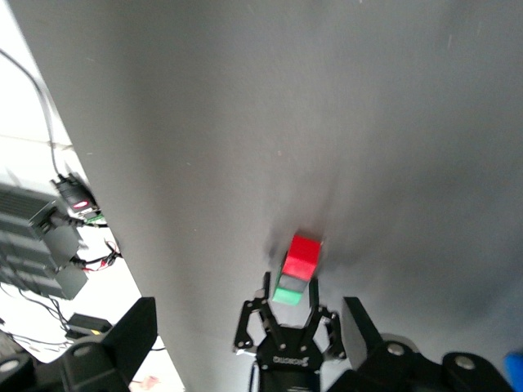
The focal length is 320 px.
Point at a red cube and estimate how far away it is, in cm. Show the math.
Location: (300, 263)
Edge pixels: (296, 277), (308, 239)
Size in pixels = √((308 - 296)² + (277 - 239)²) = 40 px
Real size ≈ 4.8 cm
Distance from the camera = focal length · real size / size in pixels = 320 · 4.8 / 40 = 38.4 cm
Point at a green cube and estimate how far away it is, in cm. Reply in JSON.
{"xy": [283, 296], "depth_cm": 41.4}
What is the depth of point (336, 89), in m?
0.260
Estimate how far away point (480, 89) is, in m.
0.234
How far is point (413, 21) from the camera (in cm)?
21.6
